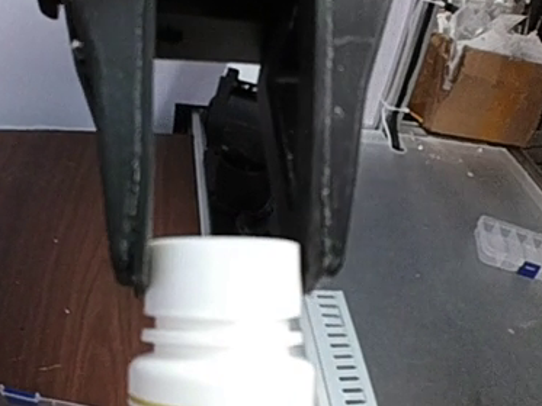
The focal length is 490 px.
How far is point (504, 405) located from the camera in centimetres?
38.2

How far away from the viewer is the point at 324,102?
0.08 meters

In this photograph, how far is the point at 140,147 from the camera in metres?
0.08

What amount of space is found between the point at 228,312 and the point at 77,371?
1.048ft

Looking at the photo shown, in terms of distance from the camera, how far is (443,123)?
2.448ft

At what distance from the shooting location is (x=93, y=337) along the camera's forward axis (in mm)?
365

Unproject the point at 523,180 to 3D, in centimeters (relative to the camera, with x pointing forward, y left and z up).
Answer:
(71.4, -40.4, 3.9)

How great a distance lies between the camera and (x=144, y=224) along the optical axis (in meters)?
0.08

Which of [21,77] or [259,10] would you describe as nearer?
[259,10]

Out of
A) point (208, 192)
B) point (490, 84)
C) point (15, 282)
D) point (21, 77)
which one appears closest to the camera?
point (15, 282)

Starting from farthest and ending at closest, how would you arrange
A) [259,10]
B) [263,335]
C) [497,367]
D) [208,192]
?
[208,192]
[497,367]
[259,10]
[263,335]

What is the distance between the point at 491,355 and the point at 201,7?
428 millimetres

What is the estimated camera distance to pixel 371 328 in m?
0.43

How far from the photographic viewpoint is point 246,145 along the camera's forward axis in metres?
0.43

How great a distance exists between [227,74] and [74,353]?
279 mm

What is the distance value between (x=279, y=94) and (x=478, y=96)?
2.297 ft

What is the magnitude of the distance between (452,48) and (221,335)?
715 mm

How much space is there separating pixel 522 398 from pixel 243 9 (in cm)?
42.6

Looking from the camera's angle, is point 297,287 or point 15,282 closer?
point 297,287

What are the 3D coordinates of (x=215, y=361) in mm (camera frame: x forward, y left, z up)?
(70, 8, -24)

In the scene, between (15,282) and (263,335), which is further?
(15,282)

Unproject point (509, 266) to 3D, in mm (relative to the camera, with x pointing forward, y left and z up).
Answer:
(528, -281, -70)

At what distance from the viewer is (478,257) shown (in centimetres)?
53.8
